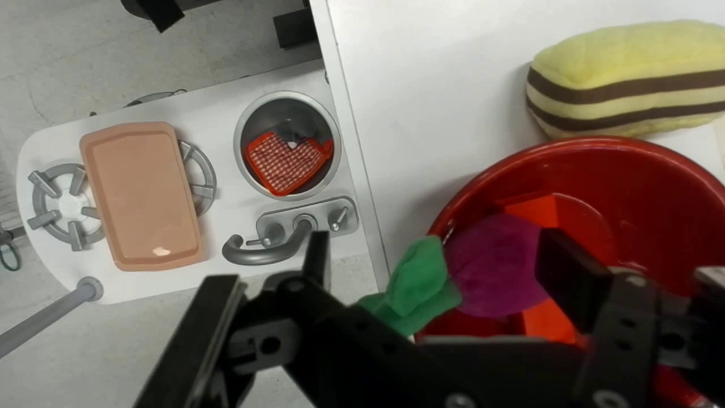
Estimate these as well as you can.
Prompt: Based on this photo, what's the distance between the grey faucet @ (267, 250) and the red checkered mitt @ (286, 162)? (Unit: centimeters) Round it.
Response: 18 cm

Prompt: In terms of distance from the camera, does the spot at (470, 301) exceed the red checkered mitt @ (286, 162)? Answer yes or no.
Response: No

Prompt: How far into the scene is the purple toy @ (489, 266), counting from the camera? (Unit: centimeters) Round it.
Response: 18 cm

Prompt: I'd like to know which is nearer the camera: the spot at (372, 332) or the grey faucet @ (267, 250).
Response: The spot at (372, 332)

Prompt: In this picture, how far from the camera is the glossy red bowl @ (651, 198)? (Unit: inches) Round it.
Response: 8 in

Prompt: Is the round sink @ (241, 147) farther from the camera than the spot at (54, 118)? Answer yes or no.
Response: No

